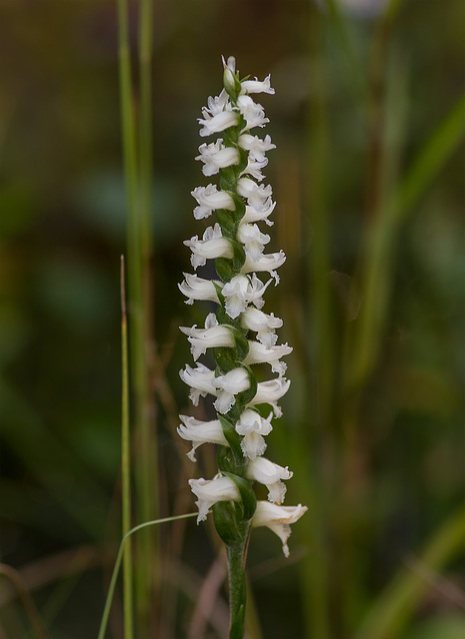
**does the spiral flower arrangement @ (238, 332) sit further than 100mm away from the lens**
Yes

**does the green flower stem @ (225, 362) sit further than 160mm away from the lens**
Yes

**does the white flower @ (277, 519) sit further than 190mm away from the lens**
Yes

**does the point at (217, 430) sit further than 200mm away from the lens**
Yes

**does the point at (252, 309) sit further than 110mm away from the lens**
Yes

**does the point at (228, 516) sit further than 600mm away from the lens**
No

